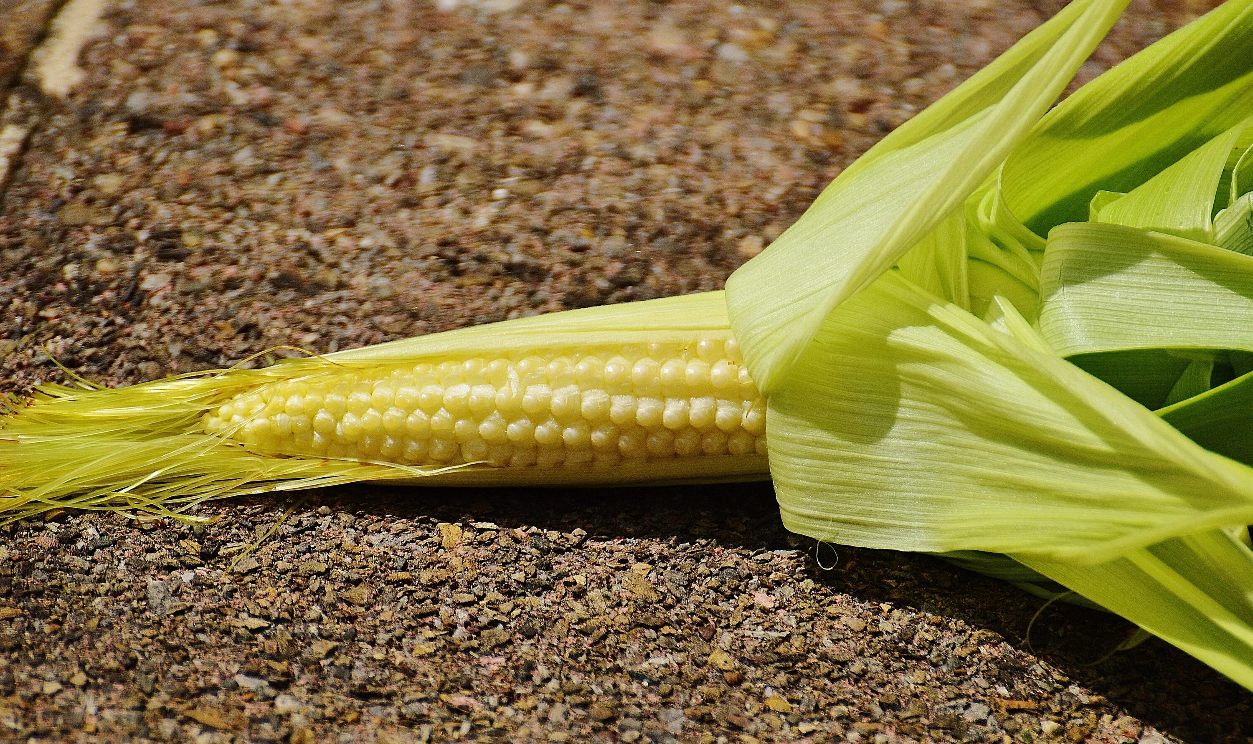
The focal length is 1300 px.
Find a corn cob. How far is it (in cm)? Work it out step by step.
Location: (513, 410)
Edge pixels: (204, 421), (764, 402)
Size in the image = sqrt((764 - 204)^2 + (421 - 402)^2) = 560 px
Real size: about 12.0 cm
Depth = focal length * real size / size in the image = 1300 * 12.0 / 560 = 27.9 cm
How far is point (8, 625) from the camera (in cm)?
25.8
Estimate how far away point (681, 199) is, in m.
0.357
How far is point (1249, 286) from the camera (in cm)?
24.1
